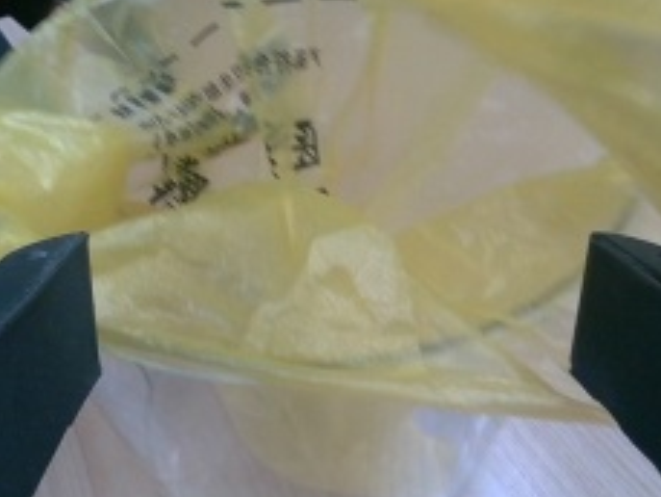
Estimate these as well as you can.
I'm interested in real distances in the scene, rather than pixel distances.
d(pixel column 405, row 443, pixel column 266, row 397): 6.0 centimetres
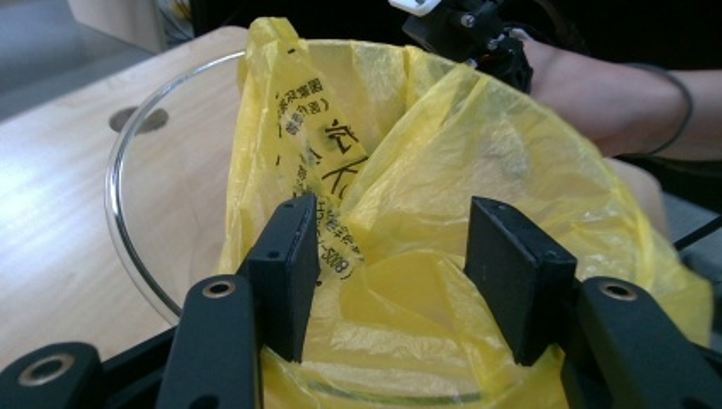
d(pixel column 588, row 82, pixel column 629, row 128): 4.0 centimetres
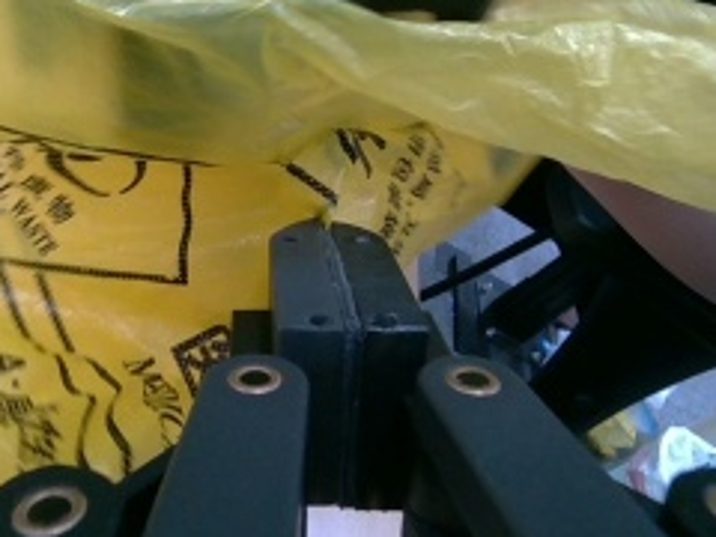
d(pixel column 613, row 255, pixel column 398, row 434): 32.9 centimetres
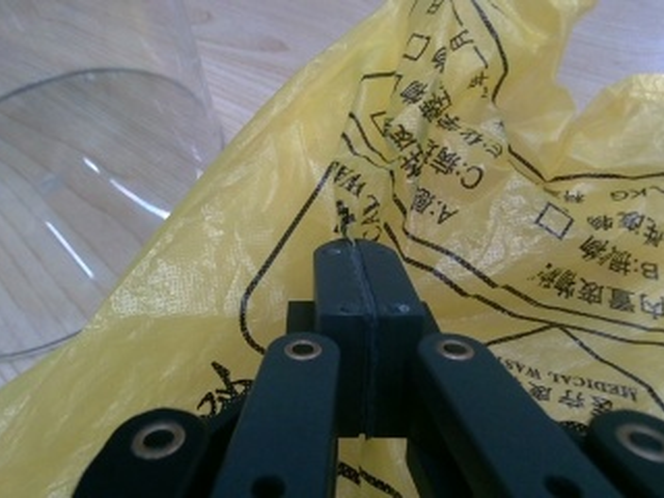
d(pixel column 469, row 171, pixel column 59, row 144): 16.8 centimetres
